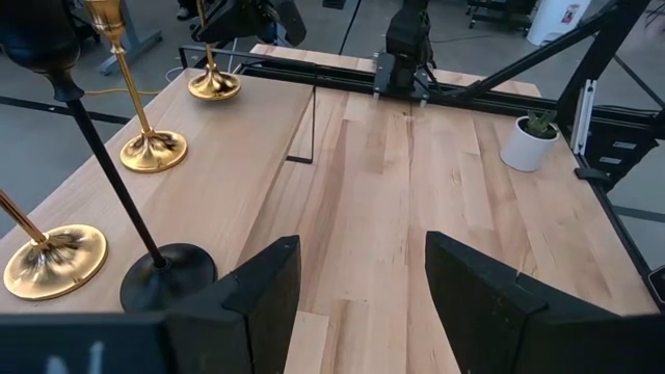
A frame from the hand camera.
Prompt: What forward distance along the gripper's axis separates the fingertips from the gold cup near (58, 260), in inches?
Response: 5.1 in

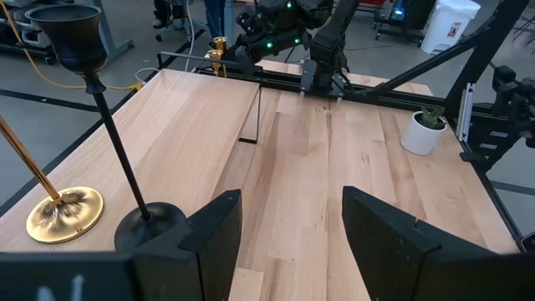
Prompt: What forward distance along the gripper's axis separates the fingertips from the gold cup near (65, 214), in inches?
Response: 5.2 in

